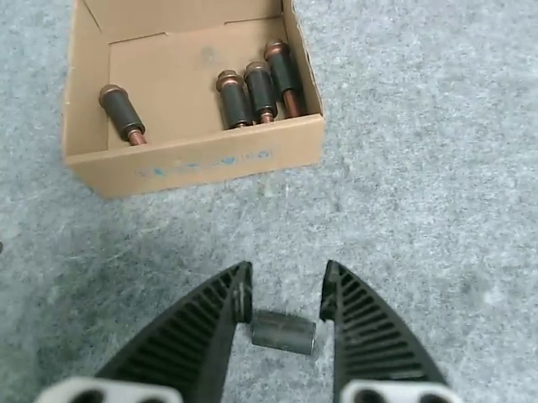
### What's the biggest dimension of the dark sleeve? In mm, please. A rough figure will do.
36

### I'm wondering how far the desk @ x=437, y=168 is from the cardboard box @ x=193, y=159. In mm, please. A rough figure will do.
162

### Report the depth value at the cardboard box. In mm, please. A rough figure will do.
232

